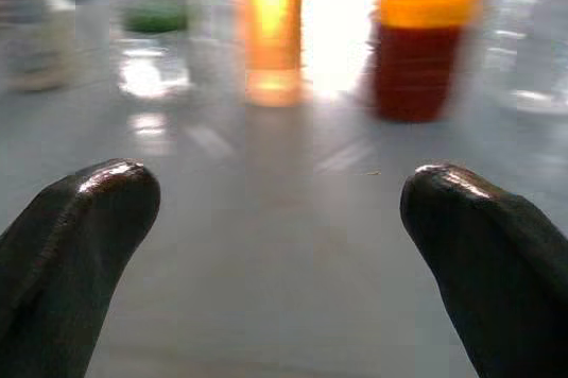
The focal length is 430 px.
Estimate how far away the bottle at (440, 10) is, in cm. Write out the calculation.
True size ≈ 5.5 cm
Endpoints: (380, 5), (474, 14)
Apparent size = √((474 − 380)² + (14 − 5)²) = 94 px
Depth = focal length × true size / apparent size = 430 × 5.5 / 94 = 25.2 cm
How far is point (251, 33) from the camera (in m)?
0.31
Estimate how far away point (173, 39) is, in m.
0.31
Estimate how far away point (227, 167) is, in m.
0.25
